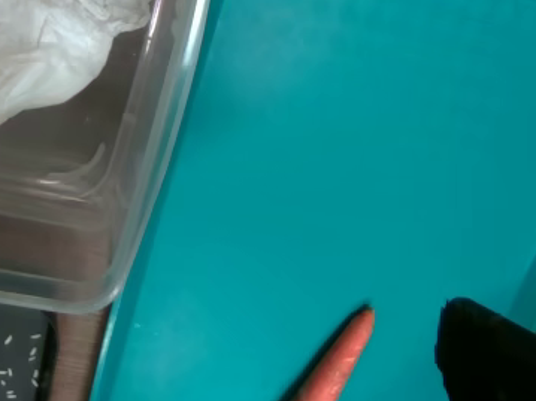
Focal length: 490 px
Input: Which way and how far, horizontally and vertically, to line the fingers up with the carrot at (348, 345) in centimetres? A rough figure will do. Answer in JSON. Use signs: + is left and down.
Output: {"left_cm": -9, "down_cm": 19}
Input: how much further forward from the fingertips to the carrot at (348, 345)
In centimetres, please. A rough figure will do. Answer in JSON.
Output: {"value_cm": 16}
